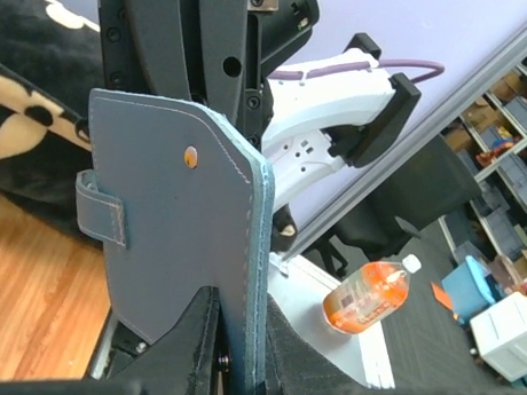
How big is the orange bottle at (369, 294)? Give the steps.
Real size ≈ 20.6 cm
Opposite edges: (328, 322), (418, 262)
Size in pixels = √((418 - 328)² + (322 - 262)²) = 108 px
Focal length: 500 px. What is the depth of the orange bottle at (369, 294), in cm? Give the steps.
Depth = focal length × real size / size in pixels = 500 × 20.6 / 108 = 95.4 cm
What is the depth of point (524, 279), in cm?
421.4
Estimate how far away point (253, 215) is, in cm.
10.2
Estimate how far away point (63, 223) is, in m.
0.66
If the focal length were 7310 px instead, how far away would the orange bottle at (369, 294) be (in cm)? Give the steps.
Depth = focal length × real size / size in pixels = 7310 × 20.6 / 108 = 1394.3 cm
